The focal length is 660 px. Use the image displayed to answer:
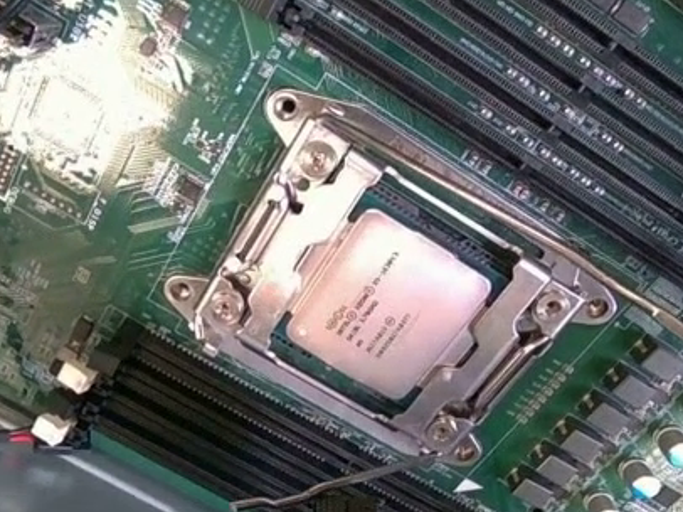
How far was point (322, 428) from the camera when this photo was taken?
0.19 m

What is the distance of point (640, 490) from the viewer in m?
0.18

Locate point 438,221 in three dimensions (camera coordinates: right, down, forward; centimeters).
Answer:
(2.3, -0.8, 16.2)

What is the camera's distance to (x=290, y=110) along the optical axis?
6.27 inches

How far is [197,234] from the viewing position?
169mm

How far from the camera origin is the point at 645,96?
15.3 cm

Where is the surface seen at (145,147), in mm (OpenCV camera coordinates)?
(-48, -26, 161)

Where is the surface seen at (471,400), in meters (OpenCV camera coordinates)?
(0.035, 0.039, 0.178)

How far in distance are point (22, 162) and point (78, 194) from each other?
1.6cm

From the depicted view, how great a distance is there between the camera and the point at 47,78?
15.6cm

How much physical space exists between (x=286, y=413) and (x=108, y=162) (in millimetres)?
82

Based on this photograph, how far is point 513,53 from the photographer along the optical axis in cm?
14.8

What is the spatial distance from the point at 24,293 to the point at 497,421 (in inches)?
5.35

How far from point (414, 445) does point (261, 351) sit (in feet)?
0.17

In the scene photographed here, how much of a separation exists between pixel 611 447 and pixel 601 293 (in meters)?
0.05

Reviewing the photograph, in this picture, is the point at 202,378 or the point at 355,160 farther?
the point at 202,378

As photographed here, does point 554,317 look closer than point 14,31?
No

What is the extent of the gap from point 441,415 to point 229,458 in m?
0.06

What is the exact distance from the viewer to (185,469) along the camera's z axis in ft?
0.62

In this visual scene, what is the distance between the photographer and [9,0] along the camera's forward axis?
14.2 centimetres

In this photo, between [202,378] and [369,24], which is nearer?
[369,24]
